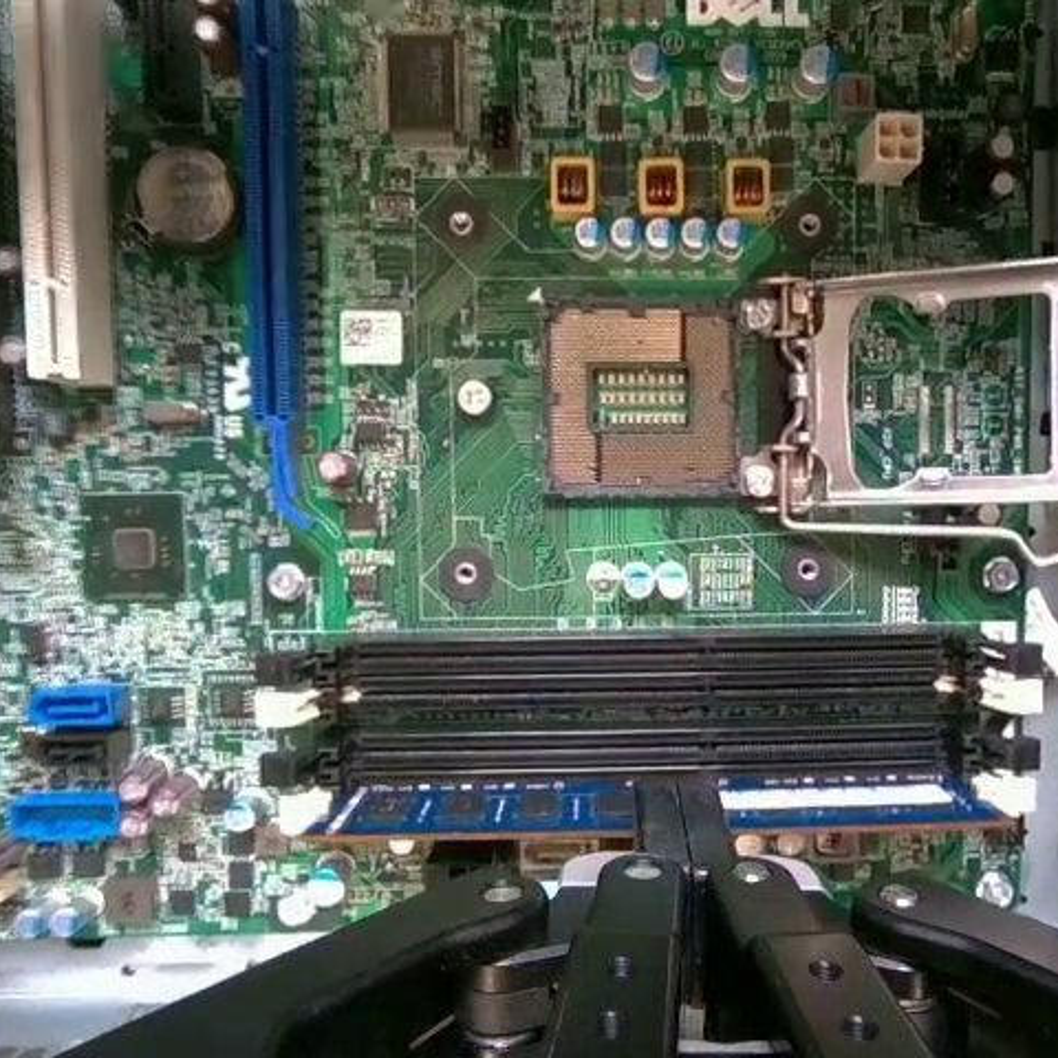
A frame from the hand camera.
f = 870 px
How far into the scene is the bare CPU socket at (638, 397), counting from the camera, in centimetres? Just the number. 18.9
How wide is the bare CPU socket at (638, 397) where the fingers would close on it, in centimetres? Just the number. 3.9
Depth to the ram at (463, 807), please. [centimetres] Just the number. 18.0
